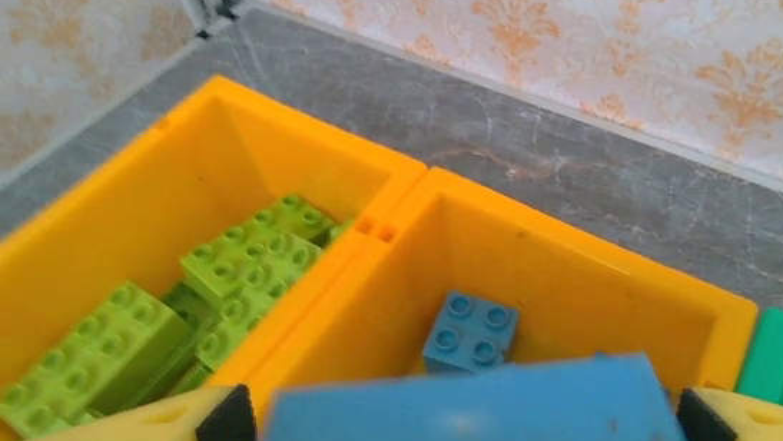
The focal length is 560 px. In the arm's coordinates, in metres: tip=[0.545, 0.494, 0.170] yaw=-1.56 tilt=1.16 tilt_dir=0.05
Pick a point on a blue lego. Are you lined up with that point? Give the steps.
Blue lego: pixel (461, 438)
Going straight down, the gripper lands at: (466, 414)
Offset right in the picture ~ 0.001 m
Offset up in the picture ~ -0.010 m
Picture right, in the arm's axes = (cos(yaw), sin(yaw)) = (cos(-1.56), sin(-1.56)) = (0.011, -1.000)
Picture up, in the arm's axes = (-sin(yaw), cos(yaw)) = (1.000, 0.011)
Move = offset right * picture right + offset up * picture up = 0.001 * (0.011, -1.000) + (-0.010) * (1.000, 0.011) = (-0.010, -0.001) m
Goal = tip + move = (0.545, 0.494) + (-0.010, -0.001) = (0.535, 0.493) m
Distance to move = sqrt((-0.010)**2 + (-0.001)**2) = 0.010 m
Lined up (within 0.02 m)? 0.010 < 0.02, so yes
